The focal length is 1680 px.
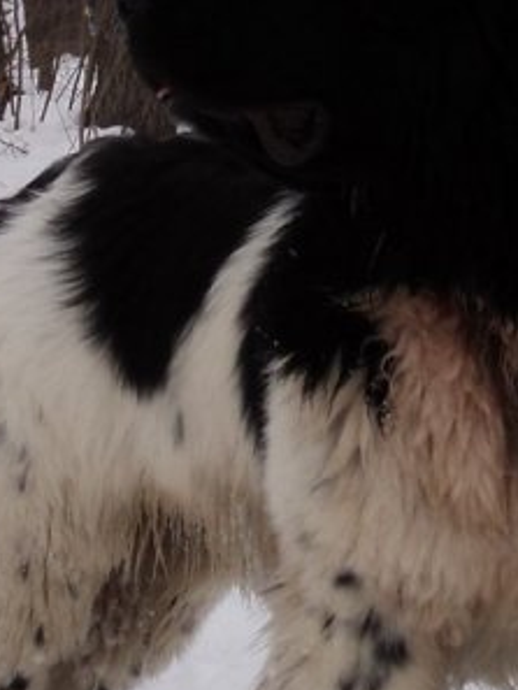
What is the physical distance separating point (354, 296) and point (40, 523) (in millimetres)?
1206

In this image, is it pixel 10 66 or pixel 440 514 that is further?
pixel 10 66

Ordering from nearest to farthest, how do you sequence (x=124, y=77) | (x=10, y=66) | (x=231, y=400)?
1. (x=231, y=400)
2. (x=124, y=77)
3. (x=10, y=66)

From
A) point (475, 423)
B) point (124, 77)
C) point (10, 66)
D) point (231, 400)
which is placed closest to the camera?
point (475, 423)

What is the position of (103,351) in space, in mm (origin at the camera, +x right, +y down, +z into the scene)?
(-318, 14, 3449)

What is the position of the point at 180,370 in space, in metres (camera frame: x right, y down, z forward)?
(-0.15, 0.05, 3.31)

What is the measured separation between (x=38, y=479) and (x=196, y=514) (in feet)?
1.14

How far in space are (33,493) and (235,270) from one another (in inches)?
27.5

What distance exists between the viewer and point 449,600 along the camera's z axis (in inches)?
102

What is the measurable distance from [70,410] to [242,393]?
0.53m

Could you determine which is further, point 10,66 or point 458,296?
point 10,66

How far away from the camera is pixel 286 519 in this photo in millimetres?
2768

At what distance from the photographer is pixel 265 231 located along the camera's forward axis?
3.19m

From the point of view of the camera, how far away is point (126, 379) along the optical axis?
340 centimetres

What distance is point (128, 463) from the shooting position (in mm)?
3437

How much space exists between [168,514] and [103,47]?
854 cm

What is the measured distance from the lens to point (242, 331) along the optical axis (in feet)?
10.1

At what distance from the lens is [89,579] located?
361 centimetres

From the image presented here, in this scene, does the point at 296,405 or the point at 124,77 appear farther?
the point at 124,77

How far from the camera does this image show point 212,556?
11.7 feet

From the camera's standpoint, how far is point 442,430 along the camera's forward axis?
2.54 meters

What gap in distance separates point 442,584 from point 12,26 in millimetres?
11717

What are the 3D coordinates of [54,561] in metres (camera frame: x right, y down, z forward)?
(-0.43, 0.46, 3.59)
